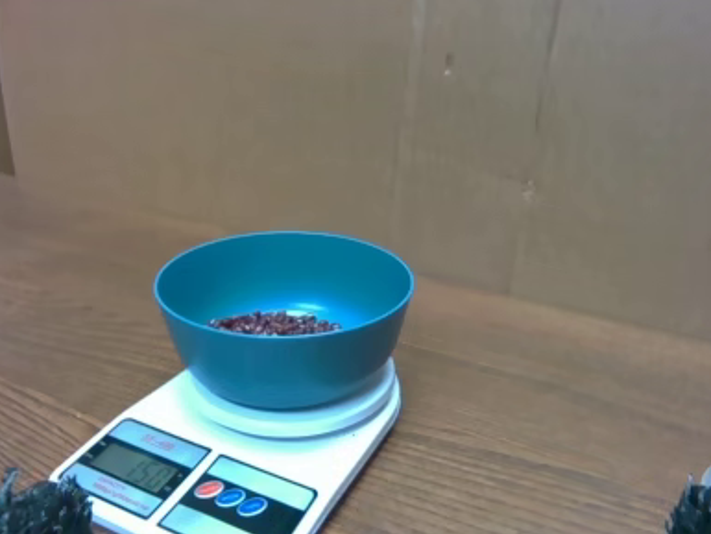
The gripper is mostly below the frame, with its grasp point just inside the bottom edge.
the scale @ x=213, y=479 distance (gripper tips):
27 cm.
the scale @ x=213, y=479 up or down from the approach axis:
Down.
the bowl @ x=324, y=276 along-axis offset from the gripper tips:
36 cm.
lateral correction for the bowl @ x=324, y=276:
Left.
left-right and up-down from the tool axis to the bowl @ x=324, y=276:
Left: 5 cm and down: 11 cm.
